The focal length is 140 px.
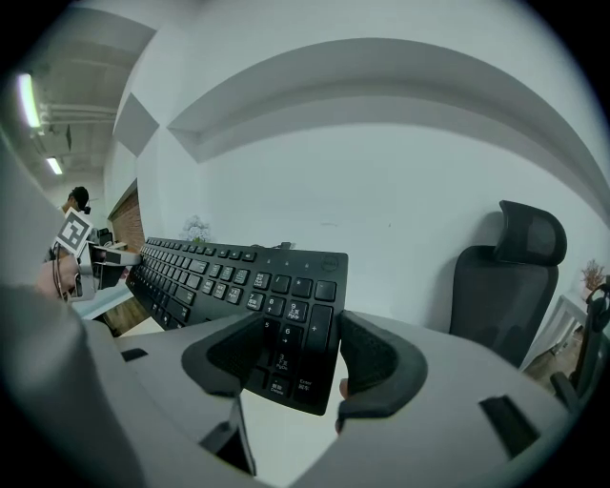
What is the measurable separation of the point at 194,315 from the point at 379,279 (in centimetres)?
45.2

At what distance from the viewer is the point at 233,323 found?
0.08 m

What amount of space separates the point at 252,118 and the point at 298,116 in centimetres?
17.5

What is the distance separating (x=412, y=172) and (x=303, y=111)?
0.35 metres

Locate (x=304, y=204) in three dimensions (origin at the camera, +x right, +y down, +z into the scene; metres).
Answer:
(-0.002, -0.108, 0.420)

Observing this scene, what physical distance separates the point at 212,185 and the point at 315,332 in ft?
2.11

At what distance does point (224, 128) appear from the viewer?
42.9cm

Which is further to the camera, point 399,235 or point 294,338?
point 399,235

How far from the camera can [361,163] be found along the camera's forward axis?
0.34 meters

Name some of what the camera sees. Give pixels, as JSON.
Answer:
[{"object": "rows", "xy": [210, 271]}]

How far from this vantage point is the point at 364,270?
1.364 ft

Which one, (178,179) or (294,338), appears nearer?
(294,338)

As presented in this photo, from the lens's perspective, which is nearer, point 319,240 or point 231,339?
point 231,339

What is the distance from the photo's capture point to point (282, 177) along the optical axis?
418 mm

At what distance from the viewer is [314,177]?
0.39 meters

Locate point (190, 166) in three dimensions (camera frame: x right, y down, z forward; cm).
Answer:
(-49.9, -32.4, 48.7)

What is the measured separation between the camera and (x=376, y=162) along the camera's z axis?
33.0cm

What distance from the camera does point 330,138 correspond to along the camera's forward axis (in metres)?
0.35
